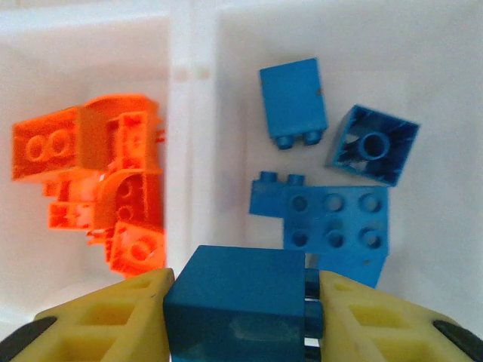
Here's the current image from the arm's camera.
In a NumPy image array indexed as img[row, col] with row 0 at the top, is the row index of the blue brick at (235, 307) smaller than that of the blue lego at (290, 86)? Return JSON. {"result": "no"}
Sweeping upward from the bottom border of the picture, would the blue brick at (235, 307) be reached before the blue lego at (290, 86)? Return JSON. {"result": "yes"}
